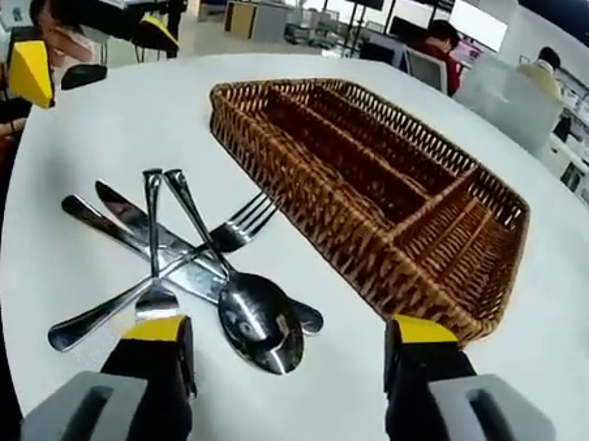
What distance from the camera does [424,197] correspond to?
218 millimetres

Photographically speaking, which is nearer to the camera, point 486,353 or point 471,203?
point 486,353

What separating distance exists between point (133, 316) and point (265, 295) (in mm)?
82

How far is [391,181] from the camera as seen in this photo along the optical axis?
0.238m

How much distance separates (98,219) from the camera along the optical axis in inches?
7.01

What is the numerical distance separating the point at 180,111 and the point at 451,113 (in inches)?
27.44

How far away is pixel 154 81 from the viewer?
15.46 inches

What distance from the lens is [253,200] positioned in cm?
23.6

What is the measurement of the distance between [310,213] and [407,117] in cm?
26.0

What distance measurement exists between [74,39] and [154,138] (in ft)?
0.490

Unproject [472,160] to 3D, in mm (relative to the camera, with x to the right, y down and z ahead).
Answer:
(238, -74, 306)

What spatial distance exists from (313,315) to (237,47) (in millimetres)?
4339

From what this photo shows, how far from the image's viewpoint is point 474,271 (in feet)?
0.741

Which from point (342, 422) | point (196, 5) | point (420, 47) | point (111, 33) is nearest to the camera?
point (342, 422)

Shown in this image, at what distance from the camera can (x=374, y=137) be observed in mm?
330

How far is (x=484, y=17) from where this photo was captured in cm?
166.9

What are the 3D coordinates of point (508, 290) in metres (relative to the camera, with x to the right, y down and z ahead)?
(0.156, 0.056, 0.151)

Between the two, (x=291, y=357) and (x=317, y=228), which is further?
(x=317, y=228)

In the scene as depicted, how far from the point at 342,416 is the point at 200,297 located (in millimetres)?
113

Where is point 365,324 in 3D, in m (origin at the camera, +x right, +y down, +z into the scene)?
(0.049, 0.073, 0.177)

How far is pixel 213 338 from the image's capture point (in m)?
0.144

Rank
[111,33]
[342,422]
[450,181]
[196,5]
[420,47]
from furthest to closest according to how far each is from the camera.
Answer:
[196,5]
[420,47]
[450,181]
[111,33]
[342,422]

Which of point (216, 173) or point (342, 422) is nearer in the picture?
point (342, 422)
